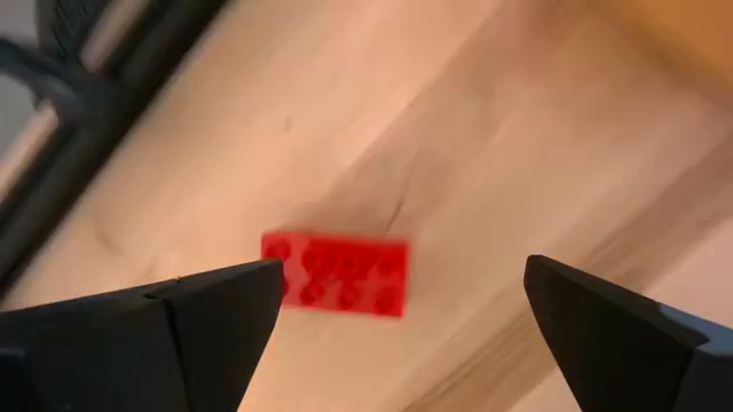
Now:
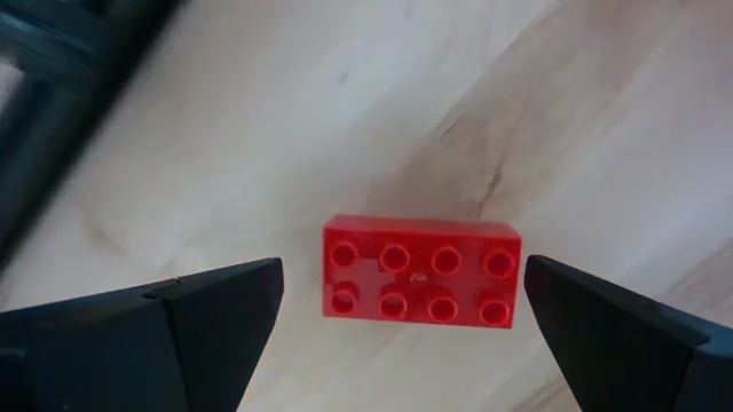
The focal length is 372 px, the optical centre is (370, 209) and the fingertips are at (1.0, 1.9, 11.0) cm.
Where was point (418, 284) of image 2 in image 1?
[339, 281]
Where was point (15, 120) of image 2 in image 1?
[51, 152]
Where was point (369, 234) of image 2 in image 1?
[301, 242]
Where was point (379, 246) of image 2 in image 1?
[309, 252]
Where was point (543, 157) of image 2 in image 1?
[436, 190]
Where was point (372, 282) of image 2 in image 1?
[302, 278]
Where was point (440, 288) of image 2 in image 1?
[355, 285]
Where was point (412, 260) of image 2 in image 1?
[336, 263]
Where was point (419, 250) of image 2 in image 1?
[342, 255]
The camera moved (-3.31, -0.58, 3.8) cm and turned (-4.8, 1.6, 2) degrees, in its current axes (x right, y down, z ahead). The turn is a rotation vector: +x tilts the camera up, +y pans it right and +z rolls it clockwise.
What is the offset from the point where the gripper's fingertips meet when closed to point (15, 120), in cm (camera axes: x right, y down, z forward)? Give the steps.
Same point in image 1: (51, 152)
Lens distortion: small, but the point shifts too little to triangulate reliably
Estimated depth ≈ 10.7 cm
Right of the camera = (x − centre x) × depth / focal length = (15 − 370) × 10.7 / 372 = -10.2 cm
Down from the camera = (y − centre y) × depth / focal length = (120 − 209) × 10.7 / 372 = -2.6 cm
Offset = (right, down, depth) − fingertips = (-10.2, -2.6, 10.7) − (1.0, 1.9, 11.0) = (-11.2, -4.5, -0.3) cm
Between the fingers? no
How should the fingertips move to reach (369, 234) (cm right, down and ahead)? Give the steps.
Same point in image 1: (301, 242)
Lens distortion: small
With the camera's turn undone = (301, 242) rotated by (4.8, -1.6, -2) degrees = (291, 213)
Shift in x = 291 − 369 = -78 px
Pixels from centre = 291 − 370 = -79 px
Depth = (focal length × move right − pixels from centre × move ahead) / shift = (372 × (-3.31) − (-79) × 3.8) / (-78) = (-1231.32 − (-300.2)) / (-78) = -931.12 / (-78) = 11.9 cm
Right of the camera = (x − centre x) × depth / focal length = (369 − 370) × 11.9 / 372 = 0.0 cm
Down from the camera = (y − centre y) × depth / focal length = (234 − 209) × 11.9 / 372 = 0.8 cm
Offset = (right, down, depth) − fingertips = (0.0, 0.8, 11.9) − (1.0, 1.9, 11.0) = (-1.0, -1.1, 0.9) cm
Between the fingers? maybe
